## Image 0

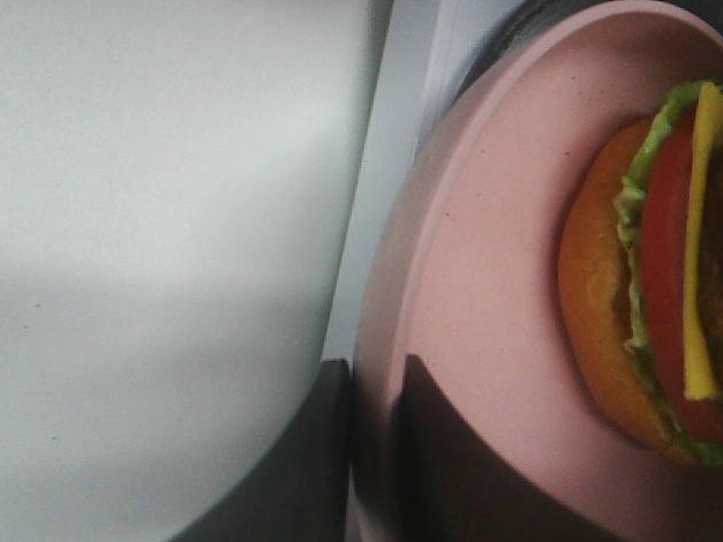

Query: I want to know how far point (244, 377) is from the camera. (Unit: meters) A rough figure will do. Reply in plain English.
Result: That's 0.23 m.
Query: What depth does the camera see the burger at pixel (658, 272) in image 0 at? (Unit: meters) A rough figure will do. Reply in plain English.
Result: Somewhere near 0.15 m.
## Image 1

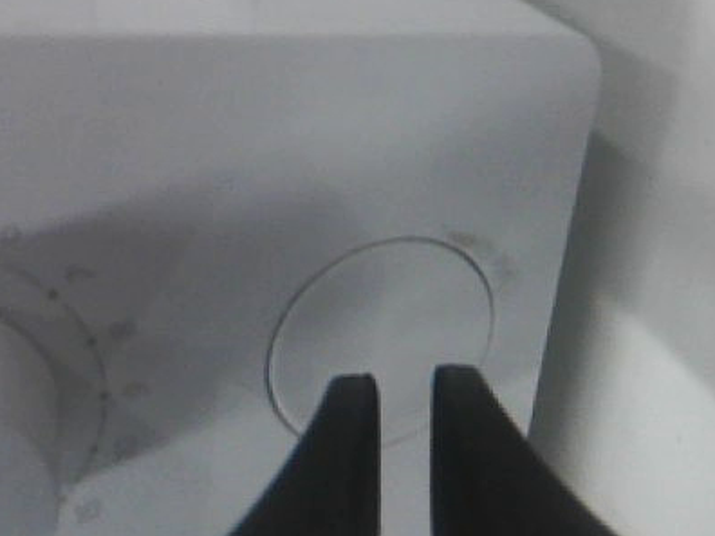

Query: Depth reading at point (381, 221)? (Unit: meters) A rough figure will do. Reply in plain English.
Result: Depth: 0.12 m.
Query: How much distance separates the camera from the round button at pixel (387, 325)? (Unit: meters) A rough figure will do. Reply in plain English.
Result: It's about 0.13 m away.
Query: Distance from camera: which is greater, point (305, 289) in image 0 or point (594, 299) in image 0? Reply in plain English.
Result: It would be point (305, 289) in image 0.
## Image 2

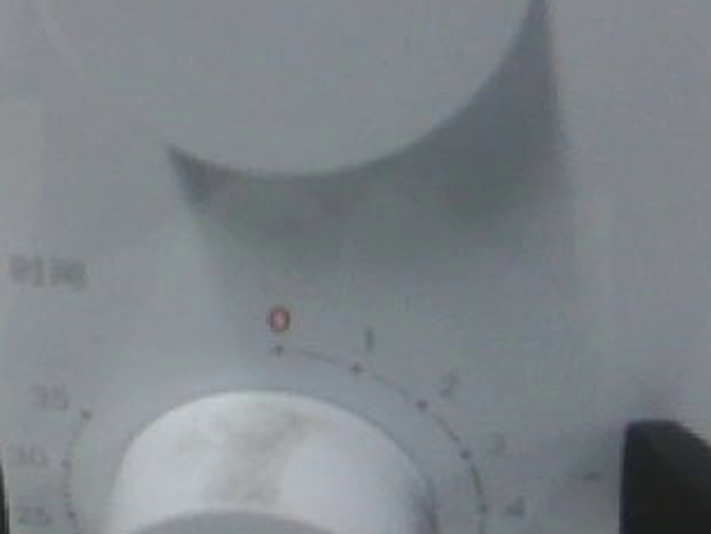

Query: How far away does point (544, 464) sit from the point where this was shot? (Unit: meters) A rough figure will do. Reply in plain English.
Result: Approximately 0.13 m.
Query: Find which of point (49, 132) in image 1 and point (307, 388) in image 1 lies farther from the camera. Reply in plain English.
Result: Point (307, 388) in image 1 is farther.
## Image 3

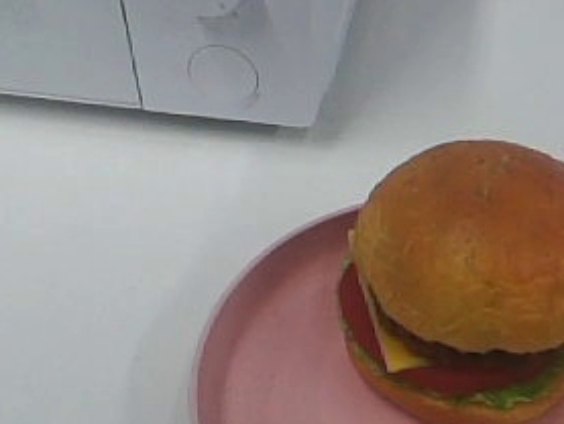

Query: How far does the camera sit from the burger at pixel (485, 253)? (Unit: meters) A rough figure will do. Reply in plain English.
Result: Around 0.36 m.
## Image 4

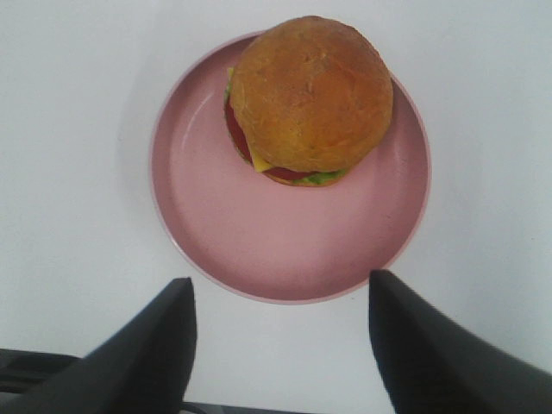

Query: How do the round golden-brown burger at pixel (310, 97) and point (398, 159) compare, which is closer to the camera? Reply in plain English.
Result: It looks like the round golden-brown burger at pixel (310, 97) is nearer.
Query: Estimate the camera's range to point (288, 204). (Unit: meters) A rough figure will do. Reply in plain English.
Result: It's 0.34 m away.
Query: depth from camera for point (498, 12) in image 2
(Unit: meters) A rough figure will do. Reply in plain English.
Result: Around 0.08 m.
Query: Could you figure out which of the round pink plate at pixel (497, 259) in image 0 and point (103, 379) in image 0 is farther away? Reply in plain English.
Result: Farther: point (103, 379) in image 0
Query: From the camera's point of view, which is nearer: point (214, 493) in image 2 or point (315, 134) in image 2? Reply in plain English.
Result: Point (315, 134) in image 2 is closest.
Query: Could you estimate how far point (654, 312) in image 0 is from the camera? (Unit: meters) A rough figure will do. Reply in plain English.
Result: It's 0.15 m away.
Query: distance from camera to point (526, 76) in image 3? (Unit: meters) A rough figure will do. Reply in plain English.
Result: Close to 0.60 m.
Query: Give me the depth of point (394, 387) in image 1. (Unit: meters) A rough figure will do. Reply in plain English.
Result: Around 0.13 m.
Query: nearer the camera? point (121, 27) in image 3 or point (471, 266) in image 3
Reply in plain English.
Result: The nearer one is point (471, 266) in image 3.
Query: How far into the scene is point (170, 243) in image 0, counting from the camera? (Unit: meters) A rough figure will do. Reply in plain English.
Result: The camera is 0.20 m from point (170, 243) in image 0.
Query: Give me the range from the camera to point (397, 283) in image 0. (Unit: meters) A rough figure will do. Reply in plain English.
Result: I'd say 0.11 m.
